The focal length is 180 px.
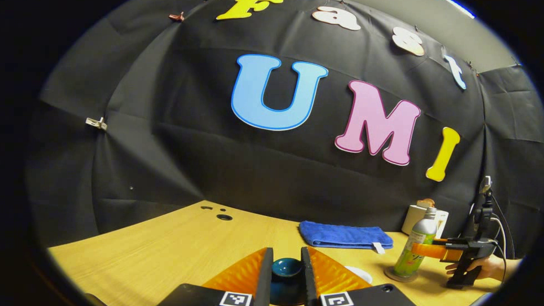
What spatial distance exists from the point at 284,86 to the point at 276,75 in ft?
0.195

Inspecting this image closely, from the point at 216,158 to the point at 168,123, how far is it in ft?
0.806

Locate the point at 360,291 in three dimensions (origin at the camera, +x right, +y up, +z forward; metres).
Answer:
(0.041, -0.075, 0.051)

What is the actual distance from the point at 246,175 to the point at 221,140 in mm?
165

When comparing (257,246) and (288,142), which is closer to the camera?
(257,246)

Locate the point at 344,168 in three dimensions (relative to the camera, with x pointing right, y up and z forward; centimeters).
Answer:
(25.4, -6.0, 58.4)

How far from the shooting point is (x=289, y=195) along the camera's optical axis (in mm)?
609

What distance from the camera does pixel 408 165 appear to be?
1.829ft

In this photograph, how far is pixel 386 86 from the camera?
57.8 centimetres

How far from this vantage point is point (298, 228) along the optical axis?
553 millimetres

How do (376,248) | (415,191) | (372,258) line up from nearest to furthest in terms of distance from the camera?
(372,258), (376,248), (415,191)

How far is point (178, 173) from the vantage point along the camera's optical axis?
23.84 inches

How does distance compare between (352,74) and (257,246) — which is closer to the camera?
(257,246)

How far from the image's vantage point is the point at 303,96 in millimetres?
583

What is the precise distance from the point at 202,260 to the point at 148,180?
465 mm

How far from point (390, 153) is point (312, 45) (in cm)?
58.1

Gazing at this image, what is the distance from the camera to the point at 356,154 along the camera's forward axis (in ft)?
1.896

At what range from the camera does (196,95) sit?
0.579 metres

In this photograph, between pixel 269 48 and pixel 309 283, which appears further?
pixel 269 48

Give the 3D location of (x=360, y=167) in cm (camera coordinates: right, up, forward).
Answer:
(31.9, -5.5, 57.9)

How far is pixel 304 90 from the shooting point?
58.2 centimetres

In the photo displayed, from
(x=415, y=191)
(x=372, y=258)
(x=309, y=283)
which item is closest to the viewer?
(x=309, y=283)

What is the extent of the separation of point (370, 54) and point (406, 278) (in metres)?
0.917
